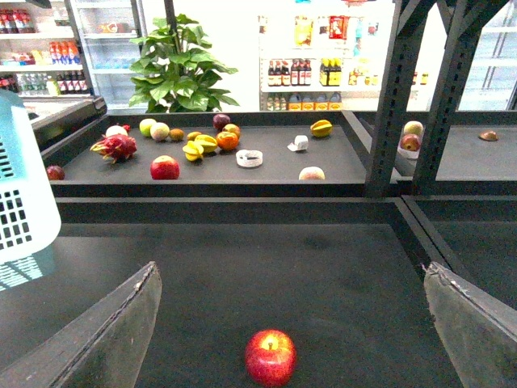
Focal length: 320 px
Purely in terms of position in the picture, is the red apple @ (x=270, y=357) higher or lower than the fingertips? lower
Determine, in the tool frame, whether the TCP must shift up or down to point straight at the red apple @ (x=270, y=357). down
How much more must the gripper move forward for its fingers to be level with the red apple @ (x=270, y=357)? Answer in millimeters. 206 mm
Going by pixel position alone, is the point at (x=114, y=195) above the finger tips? yes
